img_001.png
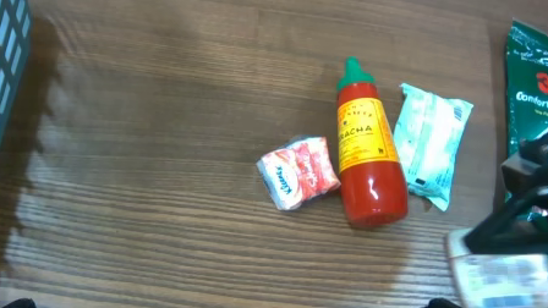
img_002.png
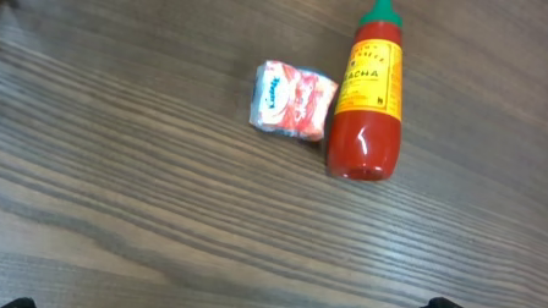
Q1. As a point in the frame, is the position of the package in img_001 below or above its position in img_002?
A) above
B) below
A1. B

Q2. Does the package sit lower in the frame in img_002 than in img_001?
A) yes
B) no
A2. B

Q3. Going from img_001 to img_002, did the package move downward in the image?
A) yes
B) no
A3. B

